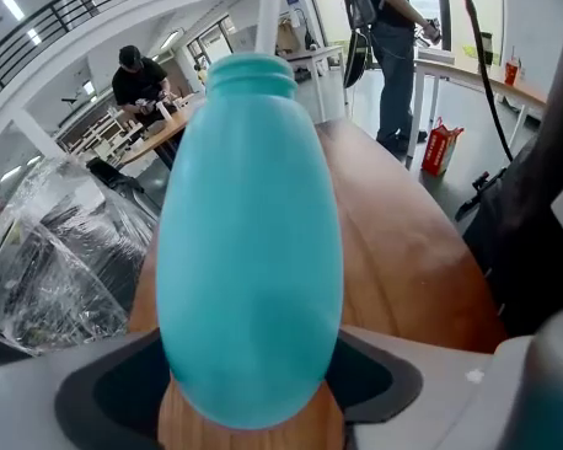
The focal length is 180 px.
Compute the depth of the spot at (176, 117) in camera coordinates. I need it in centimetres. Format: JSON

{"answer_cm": 131.4}

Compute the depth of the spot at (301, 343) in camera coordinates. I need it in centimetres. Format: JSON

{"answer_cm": 5.1}

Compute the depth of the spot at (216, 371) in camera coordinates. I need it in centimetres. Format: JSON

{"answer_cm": 4.5}

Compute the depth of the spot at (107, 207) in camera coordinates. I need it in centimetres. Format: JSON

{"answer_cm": 40.8}

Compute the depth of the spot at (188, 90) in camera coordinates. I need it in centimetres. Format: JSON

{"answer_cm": 435.3}

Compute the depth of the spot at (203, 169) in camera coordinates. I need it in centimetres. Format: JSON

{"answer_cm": 4.6}

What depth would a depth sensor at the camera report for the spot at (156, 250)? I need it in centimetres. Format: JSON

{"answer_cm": 36.3}

